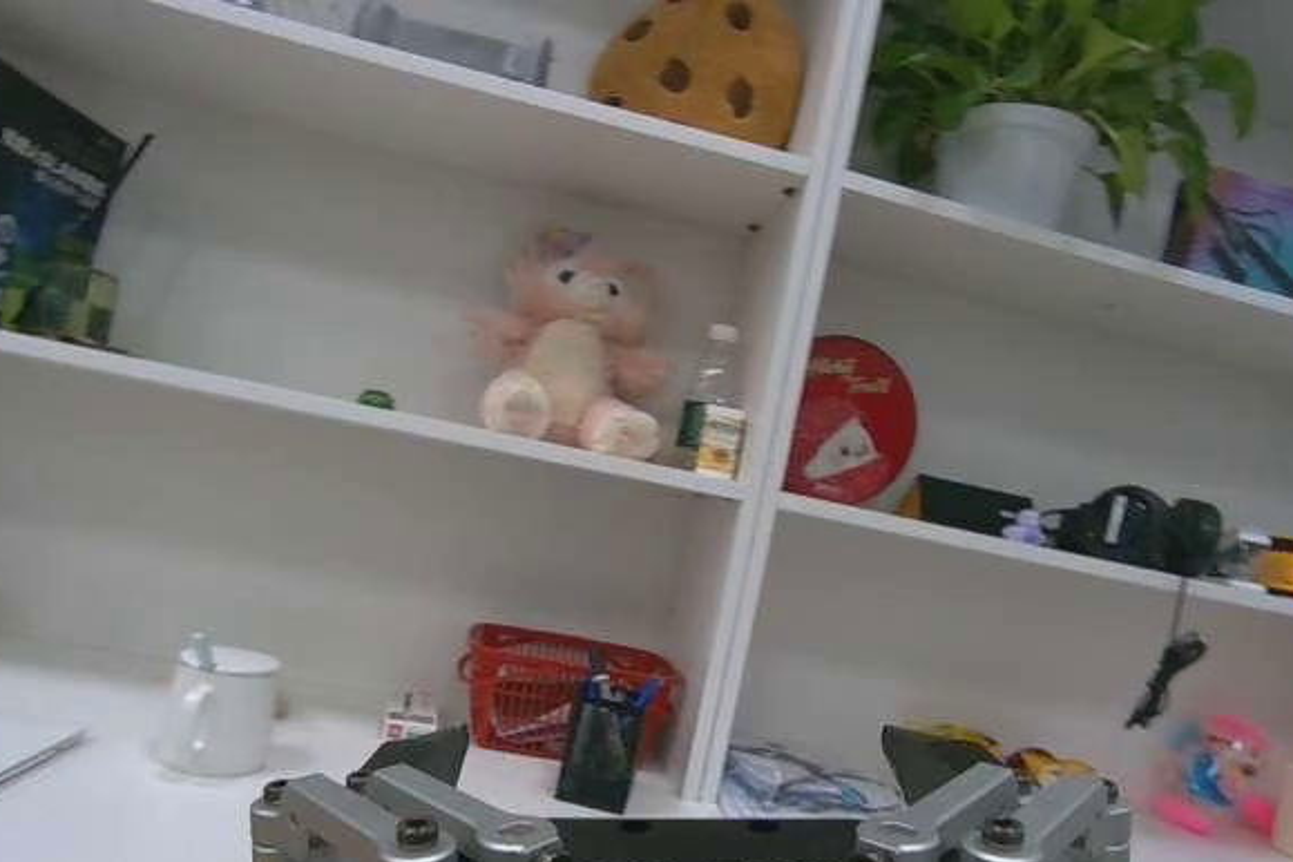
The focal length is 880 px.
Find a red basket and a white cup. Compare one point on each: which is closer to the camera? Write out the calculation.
Red basket: at (523, 675), depth ≈ 95.6 cm
White cup: at (215, 726), depth ≈ 74.3 cm
Depths: 74.3 < 95.6
Closer to the camera: white cup
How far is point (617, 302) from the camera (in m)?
1.03
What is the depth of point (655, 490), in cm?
115.0
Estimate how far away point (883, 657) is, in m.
1.22
